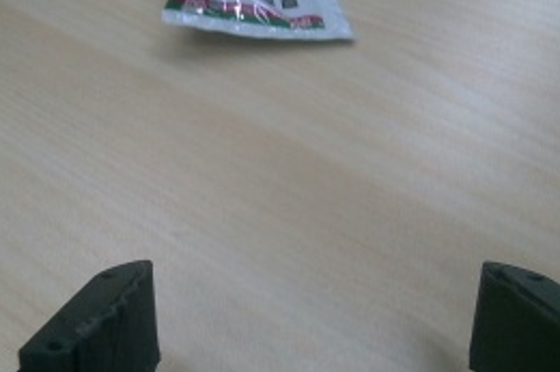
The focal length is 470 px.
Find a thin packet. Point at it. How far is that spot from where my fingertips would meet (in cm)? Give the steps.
Where the fingertips would meet: at (307, 283), depth ≈ 11.2 cm
Thin packet: at (259, 20), depth ≈ 17.0 cm
Forward = object depth - fingertip depth = 17.0 - 11.2 = 5.8 cm
Right of the fingertips ≈ -1.3 cm
Down from the fingertips ≈ -9.2 cm
Distance = sqrt(forward^2 + right^2 + down^2) = sqrt(5.8^2 + (-1.3)^2 + (-9.2)^2) = 11.0 cm
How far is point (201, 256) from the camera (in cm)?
12.6
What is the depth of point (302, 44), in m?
0.173
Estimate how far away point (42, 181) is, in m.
0.140
